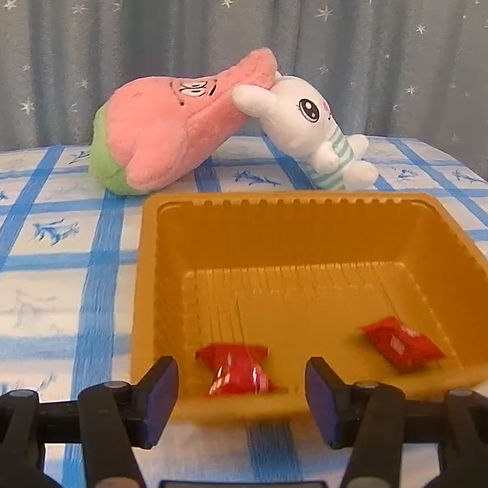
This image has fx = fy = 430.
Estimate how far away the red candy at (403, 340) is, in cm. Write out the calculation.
Physical size ~ 2.8 cm
Endpoints: (387, 359), (413, 330)
Apparent size = sqrt((413 - 387)**2 + (359 - 330)**2) = 39 px
Distance from the camera = focal length * physical size / apparent size = 430 * 2.8 / 39 = 30.9 cm
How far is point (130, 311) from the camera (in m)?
0.338
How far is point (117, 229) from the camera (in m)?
0.437
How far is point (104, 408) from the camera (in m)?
0.087
